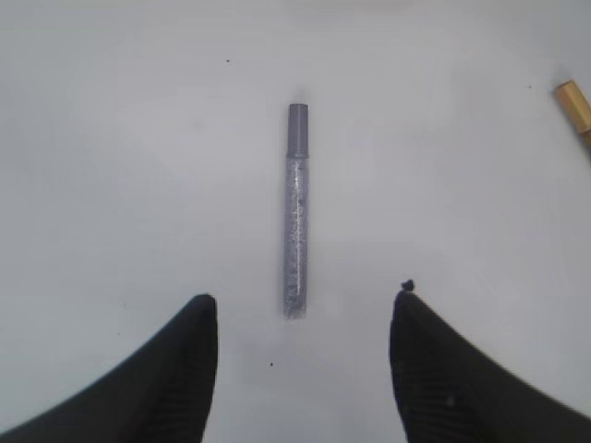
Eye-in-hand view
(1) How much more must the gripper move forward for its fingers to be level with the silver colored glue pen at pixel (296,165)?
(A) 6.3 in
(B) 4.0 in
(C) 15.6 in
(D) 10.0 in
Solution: (A) 6.3 in
